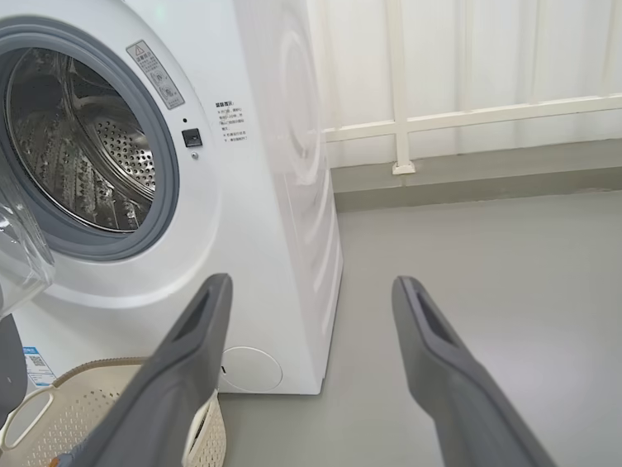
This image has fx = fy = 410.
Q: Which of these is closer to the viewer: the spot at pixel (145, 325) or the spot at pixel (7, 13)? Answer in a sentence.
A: Pretty sure it's the spot at pixel (7, 13).
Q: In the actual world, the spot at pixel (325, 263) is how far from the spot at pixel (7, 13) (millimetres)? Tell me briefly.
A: Best guess: 581 mm.
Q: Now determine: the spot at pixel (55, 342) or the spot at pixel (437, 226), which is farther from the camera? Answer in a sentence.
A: The spot at pixel (437, 226) is further.
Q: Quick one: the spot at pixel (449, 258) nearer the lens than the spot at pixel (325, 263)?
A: no
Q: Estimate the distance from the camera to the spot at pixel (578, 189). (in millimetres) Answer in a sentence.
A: It's about 1148 mm away.
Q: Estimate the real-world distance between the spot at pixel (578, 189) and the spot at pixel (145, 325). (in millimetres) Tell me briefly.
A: Best guess: 1150 mm.
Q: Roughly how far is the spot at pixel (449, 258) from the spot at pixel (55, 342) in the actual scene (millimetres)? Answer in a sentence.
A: That's roughly 827 mm.
